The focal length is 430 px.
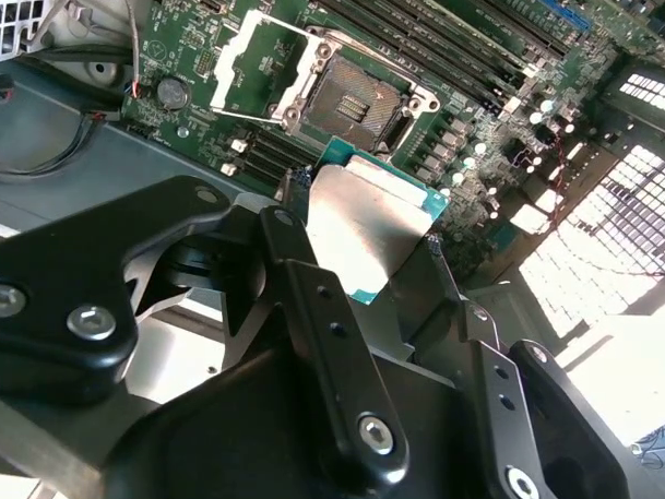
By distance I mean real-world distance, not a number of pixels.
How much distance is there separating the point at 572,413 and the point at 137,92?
0.971 feet

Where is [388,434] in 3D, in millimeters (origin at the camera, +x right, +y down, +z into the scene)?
(8, 28, 64)

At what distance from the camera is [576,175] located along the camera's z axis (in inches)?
12.17

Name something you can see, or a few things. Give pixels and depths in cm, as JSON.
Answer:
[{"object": "cpu cover", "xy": [257, 57], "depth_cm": 28.3}]

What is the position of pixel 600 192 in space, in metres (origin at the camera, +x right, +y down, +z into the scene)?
(0.178, -0.038, 0.288)

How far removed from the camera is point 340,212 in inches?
5.75

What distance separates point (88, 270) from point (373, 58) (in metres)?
0.254

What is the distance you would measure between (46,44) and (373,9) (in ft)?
0.737

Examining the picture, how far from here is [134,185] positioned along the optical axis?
26.8 cm

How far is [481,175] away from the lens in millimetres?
327

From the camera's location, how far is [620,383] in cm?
49.1

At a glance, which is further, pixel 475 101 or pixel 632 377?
pixel 632 377

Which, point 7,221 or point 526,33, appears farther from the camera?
point 526,33

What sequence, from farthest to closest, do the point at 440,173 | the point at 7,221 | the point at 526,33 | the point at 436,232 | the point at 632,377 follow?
the point at 632,377 → the point at 436,232 → the point at 440,173 → the point at 526,33 → the point at 7,221

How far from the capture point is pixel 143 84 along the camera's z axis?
29.2 centimetres

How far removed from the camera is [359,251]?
15.4 cm

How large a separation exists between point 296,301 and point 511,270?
11.40 inches

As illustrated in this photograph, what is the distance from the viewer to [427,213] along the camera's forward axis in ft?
0.488
